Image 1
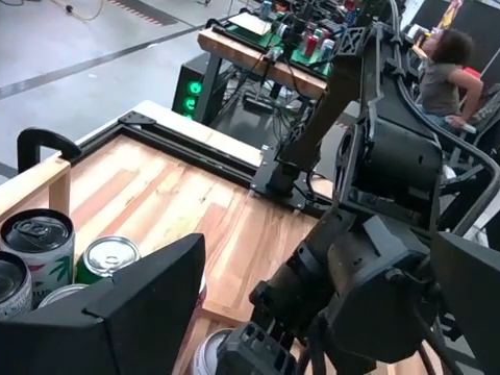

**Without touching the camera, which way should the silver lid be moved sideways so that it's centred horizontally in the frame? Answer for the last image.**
right

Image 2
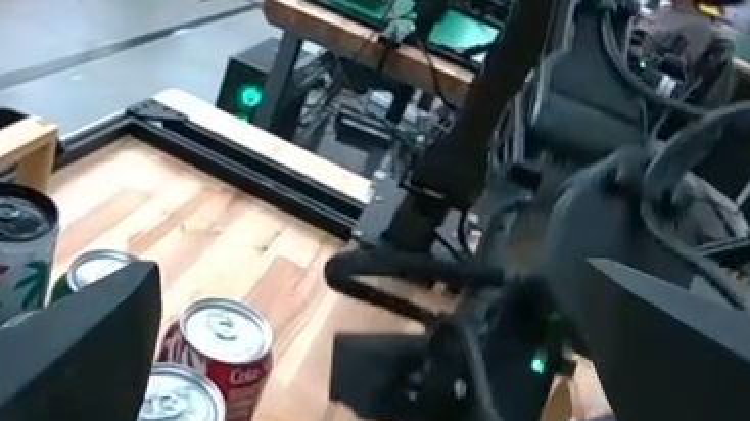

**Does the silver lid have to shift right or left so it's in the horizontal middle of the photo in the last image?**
right

